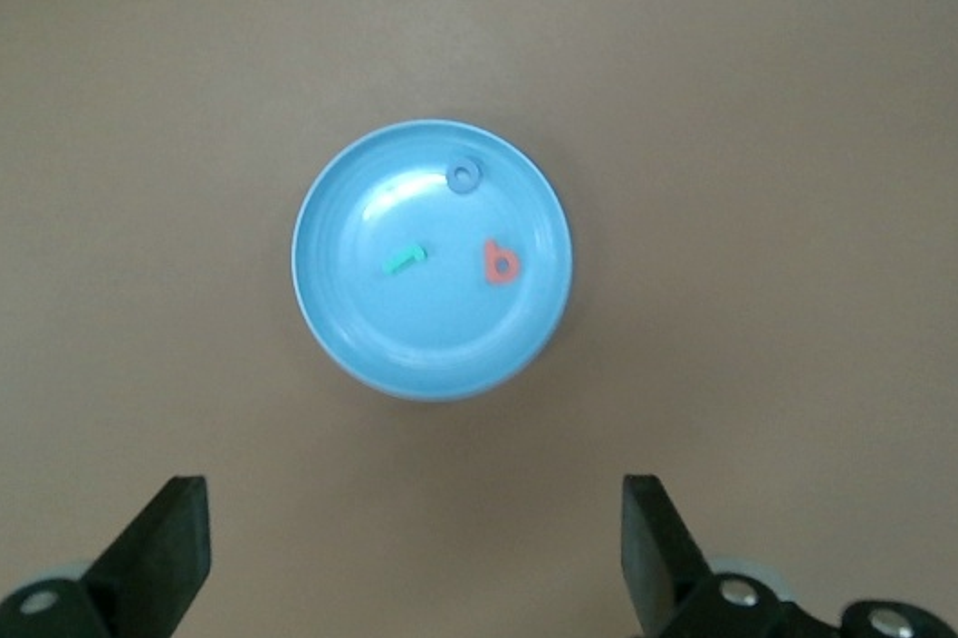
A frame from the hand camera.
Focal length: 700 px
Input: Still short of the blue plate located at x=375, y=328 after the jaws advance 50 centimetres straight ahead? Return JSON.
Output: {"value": false}
